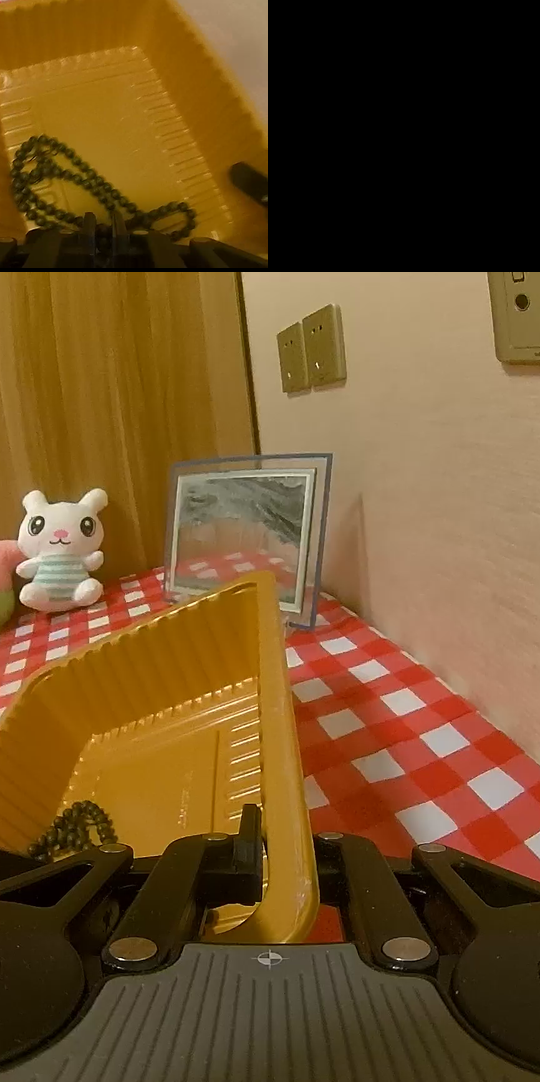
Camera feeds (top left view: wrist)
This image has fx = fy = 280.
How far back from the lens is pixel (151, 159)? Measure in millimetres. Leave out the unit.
232

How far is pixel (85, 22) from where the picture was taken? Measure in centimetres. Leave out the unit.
25.7

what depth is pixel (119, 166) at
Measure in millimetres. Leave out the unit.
224

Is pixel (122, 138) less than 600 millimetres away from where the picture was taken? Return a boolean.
true

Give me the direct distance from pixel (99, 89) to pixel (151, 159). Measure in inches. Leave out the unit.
3.3

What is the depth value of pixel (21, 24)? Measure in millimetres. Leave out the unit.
225

